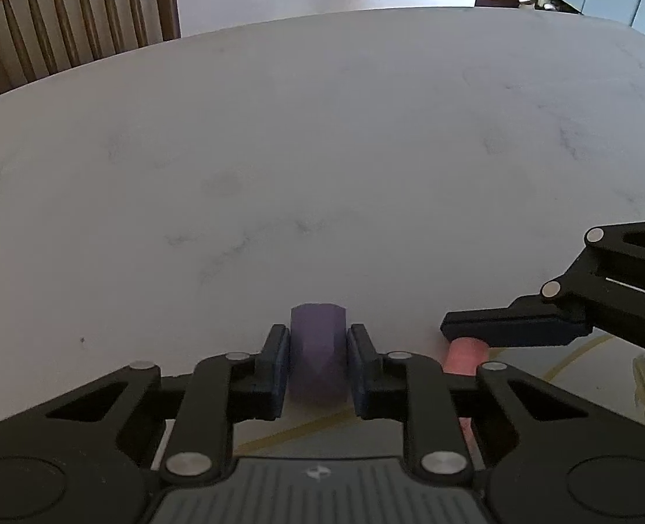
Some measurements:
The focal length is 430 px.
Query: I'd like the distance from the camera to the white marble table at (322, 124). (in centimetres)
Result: Estimated at 24.8 centimetres.
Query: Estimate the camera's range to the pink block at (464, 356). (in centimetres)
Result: Estimated at 15.4 centimetres.
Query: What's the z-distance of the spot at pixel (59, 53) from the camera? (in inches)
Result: 28.4 inches or so.
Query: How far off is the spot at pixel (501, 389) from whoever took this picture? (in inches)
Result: The spot at pixel (501, 389) sits about 3.4 inches away.
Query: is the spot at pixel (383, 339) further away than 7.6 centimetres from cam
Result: yes
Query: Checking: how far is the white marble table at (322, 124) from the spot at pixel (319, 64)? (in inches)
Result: About 2.7 inches.
